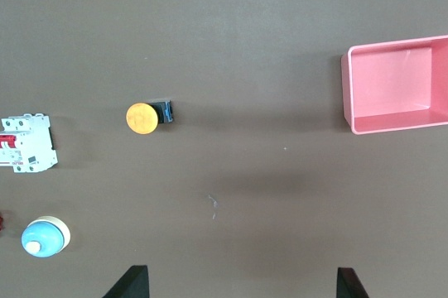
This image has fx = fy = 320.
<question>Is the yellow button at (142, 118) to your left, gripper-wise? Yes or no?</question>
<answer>yes</answer>
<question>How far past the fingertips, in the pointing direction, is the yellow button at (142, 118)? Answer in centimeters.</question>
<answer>The yellow button at (142, 118): 24.3 centimeters.</answer>
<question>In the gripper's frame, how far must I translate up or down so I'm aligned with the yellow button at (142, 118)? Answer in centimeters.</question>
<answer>The gripper should go 8.2 centimeters up.</answer>
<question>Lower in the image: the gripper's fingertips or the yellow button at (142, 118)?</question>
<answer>In the image, the gripper's fingertips appear lower than the yellow button at (142, 118).</answer>
